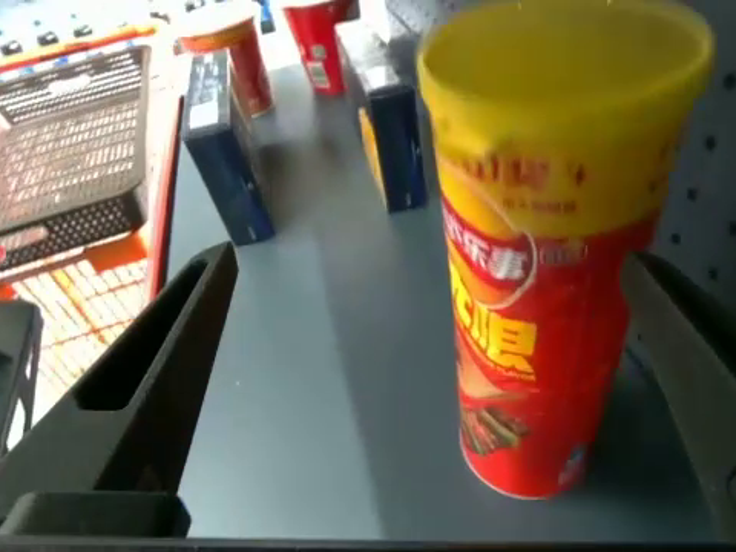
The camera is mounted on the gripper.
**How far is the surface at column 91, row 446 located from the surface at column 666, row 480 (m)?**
0.27 m.

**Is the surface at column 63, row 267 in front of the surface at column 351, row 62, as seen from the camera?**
No.

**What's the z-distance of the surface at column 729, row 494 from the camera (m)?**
0.08 m.

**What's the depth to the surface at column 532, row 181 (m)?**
0.12 m.

